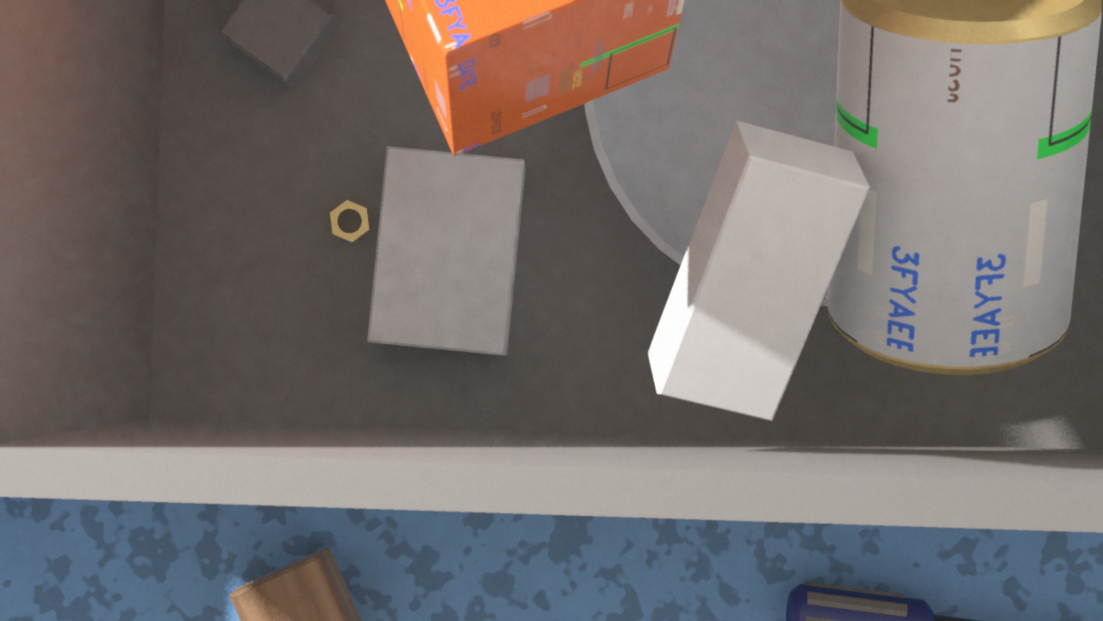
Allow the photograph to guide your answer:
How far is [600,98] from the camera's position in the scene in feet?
2.256

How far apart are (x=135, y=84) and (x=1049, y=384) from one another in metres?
0.331

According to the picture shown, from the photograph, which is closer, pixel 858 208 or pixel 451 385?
pixel 858 208

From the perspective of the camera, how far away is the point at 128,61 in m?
0.673

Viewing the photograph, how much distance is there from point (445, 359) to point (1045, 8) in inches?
9.92

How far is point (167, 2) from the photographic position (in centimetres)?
73.1

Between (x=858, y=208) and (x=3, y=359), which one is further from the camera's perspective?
(x=858, y=208)

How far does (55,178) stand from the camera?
0.580 m

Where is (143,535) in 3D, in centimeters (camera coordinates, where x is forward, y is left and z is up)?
(73.0, 14.4, -7.9)

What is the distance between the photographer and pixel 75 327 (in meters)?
0.610

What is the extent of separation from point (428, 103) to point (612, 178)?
8.7 cm

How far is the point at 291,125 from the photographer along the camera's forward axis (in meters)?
0.730

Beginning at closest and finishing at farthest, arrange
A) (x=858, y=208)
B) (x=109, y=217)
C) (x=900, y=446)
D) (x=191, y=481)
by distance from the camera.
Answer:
(x=191, y=481), (x=858, y=208), (x=109, y=217), (x=900, y=446)

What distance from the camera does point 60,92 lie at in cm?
58.3

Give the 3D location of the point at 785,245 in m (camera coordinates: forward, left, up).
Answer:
(0.589, -0.066, 0.018)

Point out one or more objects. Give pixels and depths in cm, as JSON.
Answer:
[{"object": "nut", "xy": [337, 216], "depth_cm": 72.2}]

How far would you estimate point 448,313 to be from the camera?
2.271ft

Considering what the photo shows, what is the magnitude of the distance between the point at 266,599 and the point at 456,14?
0.916 ft
